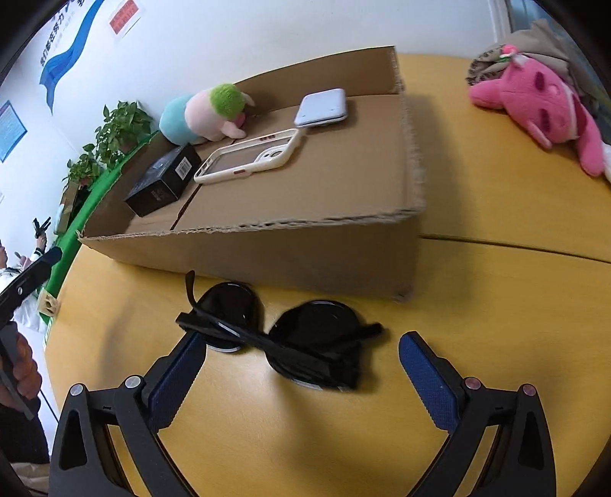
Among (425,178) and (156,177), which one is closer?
(425,178)

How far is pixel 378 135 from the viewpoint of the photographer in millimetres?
218

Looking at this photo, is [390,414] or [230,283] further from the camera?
[230,283]

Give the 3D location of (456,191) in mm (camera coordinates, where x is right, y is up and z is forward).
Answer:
(128, 61, 157)

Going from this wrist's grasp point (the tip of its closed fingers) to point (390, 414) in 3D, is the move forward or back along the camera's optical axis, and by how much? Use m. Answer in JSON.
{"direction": "back", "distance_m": 0.029}

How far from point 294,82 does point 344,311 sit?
1.202ft

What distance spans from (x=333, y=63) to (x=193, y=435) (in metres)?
0.463

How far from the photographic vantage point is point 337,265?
10.2 cm

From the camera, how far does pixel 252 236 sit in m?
0.092

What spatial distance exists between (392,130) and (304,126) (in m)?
0.104

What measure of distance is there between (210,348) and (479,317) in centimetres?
18.2

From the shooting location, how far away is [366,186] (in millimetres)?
183

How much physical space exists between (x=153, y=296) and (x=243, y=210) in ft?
0.435

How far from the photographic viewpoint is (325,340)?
0.415ft

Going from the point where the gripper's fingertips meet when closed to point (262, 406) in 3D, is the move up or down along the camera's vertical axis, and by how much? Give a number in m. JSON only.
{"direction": "down", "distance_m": 0.051}

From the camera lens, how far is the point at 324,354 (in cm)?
11.7

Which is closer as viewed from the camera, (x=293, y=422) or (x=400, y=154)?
(x=293, y=422)

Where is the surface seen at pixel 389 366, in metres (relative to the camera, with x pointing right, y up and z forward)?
(0.049, -0.056, 0.115)

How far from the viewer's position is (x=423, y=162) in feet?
0.607

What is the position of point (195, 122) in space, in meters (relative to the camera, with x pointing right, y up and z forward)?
(-0.173, 0.231, 0.302)

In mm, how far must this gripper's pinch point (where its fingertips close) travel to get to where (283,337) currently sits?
15

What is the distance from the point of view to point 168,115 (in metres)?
0.306

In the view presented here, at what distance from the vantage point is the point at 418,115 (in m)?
0.232

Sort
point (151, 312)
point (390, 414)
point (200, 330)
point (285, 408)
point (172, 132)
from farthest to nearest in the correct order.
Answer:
point (172, 132)
point (151, 312)
point (200, 330)
point (285, 408)
point (390, 414)

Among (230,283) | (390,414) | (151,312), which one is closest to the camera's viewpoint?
(390,414)

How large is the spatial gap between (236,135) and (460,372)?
1.299 ft

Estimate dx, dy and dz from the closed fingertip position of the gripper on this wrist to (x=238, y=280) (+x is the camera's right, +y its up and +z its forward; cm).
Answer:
(-4.7, 2.5, 3.7)
